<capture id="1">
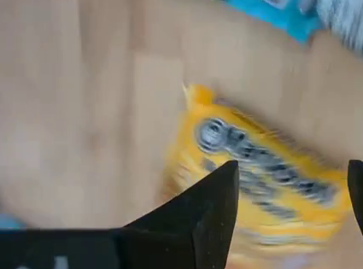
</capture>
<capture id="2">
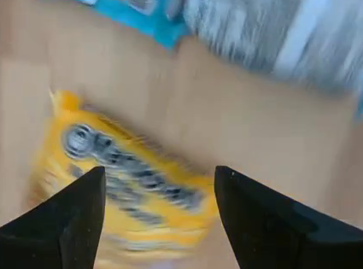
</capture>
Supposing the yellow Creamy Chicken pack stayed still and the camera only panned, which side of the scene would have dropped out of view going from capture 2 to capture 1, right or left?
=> right
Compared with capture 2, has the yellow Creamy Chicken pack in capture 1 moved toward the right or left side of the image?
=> right
